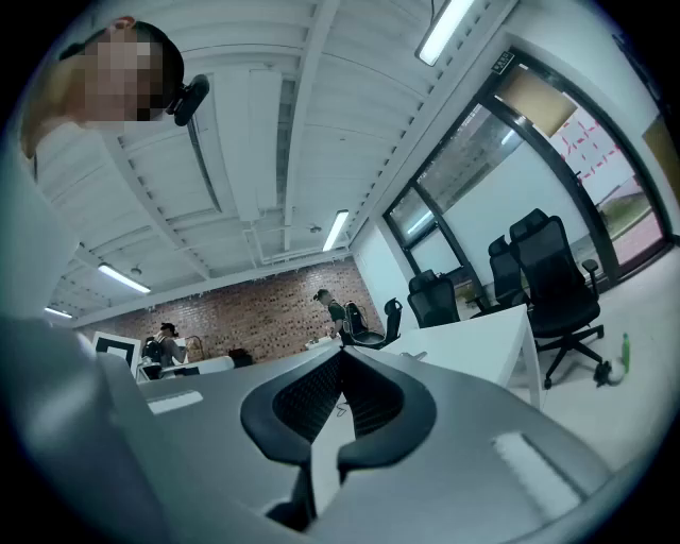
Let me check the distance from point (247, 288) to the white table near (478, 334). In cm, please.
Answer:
Around 356.8cm
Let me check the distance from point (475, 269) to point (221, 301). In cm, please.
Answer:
Around 442.9cm
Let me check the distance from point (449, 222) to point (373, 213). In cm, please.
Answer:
Around 144.6cm
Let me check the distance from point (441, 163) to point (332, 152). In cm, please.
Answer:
Around 157.3cm
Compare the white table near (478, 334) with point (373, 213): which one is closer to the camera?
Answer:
The white table near (478, 334)
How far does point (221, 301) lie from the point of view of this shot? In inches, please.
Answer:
Around 108.7in
